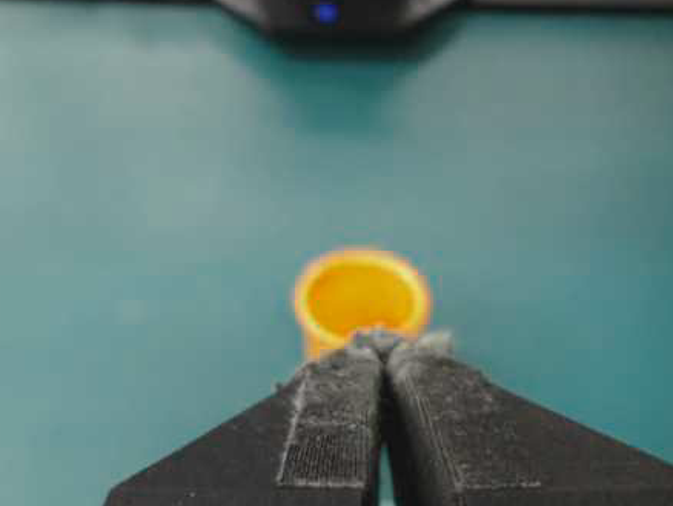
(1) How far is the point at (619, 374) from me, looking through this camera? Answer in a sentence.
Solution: The depth is 479 mm.
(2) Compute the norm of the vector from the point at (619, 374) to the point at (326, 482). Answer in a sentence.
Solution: It comes to 407 mm.
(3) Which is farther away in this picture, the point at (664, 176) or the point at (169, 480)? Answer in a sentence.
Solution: It's the point at (664, 176).
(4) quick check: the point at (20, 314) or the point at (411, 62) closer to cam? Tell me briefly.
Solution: Closer: the point at (20, 314)
